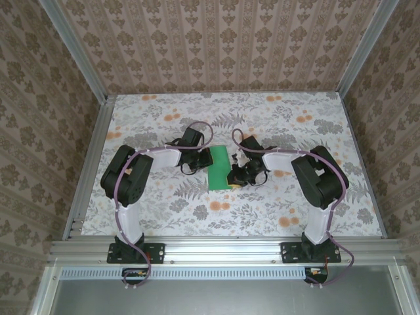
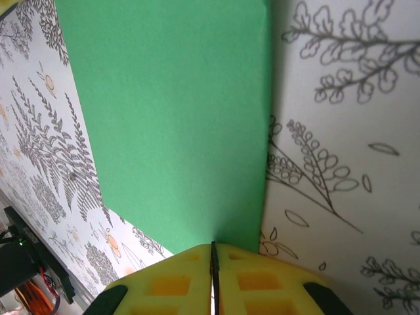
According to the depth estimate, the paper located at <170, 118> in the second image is 3.2 inches from the camera.
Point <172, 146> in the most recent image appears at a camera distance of 3.4 inches.
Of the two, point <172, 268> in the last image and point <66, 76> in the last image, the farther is point <66, 76> in the last image.
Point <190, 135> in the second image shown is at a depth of 3.1 inches.
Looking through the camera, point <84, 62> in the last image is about 4.0 inches away.
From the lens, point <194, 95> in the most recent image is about 2.8 inches away.
